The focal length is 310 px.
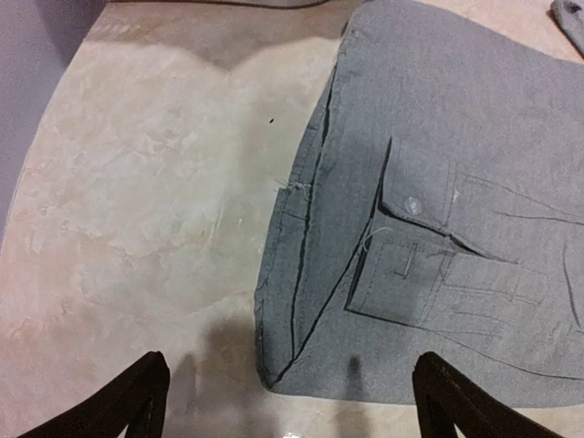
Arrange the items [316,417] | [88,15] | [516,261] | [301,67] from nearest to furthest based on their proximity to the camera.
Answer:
[316,417], [516,261], [301,67], [88,15]

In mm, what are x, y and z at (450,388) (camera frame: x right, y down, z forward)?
(44, 48, 68)

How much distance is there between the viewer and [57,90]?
216mm

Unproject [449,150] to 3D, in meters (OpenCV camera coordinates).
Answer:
(0.116, -0.047, 0.202)

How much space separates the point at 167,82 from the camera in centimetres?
21.5

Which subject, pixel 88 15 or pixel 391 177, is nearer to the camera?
pixel 391 177

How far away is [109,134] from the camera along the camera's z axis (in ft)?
0.666

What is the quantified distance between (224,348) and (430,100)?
0.741 feet

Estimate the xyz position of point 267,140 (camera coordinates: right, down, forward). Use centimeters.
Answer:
(-1.4, -4.8, 20.1)

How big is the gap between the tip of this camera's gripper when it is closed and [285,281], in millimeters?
87

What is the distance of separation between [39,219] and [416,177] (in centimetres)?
27.9

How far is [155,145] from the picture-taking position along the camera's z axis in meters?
0.200

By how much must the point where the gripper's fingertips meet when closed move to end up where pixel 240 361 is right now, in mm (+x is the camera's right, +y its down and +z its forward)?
(-29, 33, 73)

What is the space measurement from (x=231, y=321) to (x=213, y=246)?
0.046 meters

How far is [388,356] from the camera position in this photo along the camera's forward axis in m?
0.166

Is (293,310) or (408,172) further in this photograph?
(408,172)

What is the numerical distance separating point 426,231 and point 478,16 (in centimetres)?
26.2

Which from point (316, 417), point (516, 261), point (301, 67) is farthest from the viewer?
point (301, 67)

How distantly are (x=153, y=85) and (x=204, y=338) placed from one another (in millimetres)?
190

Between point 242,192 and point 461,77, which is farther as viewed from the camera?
point 461,77

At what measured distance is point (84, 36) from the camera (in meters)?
0.234

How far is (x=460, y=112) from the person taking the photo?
211mm

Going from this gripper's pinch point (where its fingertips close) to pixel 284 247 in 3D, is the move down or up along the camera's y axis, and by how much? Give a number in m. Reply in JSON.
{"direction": "up", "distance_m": 0.033}

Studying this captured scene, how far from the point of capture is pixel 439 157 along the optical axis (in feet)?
0.658

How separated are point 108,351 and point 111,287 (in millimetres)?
43

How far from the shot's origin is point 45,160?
0.198m

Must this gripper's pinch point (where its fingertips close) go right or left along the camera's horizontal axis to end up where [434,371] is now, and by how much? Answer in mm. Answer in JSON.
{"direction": "right", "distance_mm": 44}
